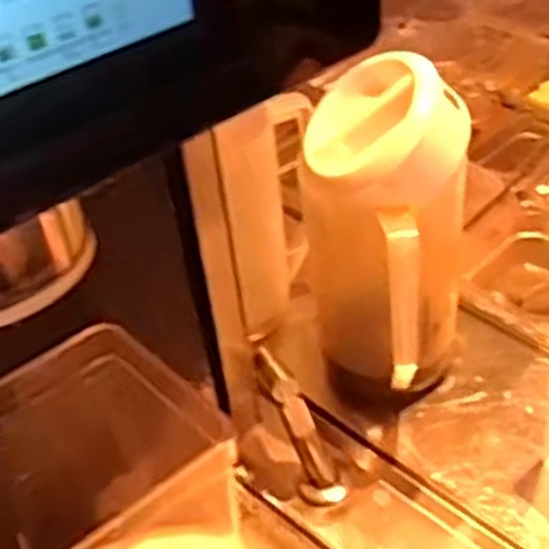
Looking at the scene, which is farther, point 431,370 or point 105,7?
point 431,370

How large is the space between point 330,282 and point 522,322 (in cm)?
21.7

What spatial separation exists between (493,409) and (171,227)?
1.149 ft

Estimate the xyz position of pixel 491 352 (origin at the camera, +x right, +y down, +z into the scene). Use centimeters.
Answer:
(20.6, 7.5, 83.8)

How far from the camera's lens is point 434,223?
703 millimetres

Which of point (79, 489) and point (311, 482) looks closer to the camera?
point (79, 489)

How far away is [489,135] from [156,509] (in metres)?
0.821

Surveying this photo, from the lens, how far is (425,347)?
757 mm

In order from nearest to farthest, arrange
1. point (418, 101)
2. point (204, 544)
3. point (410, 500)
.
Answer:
point (204, 544) → point (418, 101) → point (410, 500)

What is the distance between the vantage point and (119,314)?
63.1cm

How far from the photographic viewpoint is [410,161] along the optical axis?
2.081 ft

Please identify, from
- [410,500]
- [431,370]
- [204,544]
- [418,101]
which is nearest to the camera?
[204,544]

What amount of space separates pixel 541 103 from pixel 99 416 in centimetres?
76.3

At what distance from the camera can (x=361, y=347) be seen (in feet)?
2.548

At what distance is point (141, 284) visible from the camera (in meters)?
0.635

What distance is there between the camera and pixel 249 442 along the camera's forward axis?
2.684 ft

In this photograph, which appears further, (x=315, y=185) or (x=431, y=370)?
(x=431, y=370)

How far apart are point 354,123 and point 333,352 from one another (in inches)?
8.64

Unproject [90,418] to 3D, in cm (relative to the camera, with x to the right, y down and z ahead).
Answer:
(-11.8, 9.4, 63.1)

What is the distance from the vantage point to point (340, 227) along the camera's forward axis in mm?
688

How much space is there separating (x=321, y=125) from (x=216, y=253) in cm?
13.5

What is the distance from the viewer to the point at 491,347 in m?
0.839

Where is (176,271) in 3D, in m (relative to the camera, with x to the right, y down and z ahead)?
(-0.066, -0.003, 0.645)
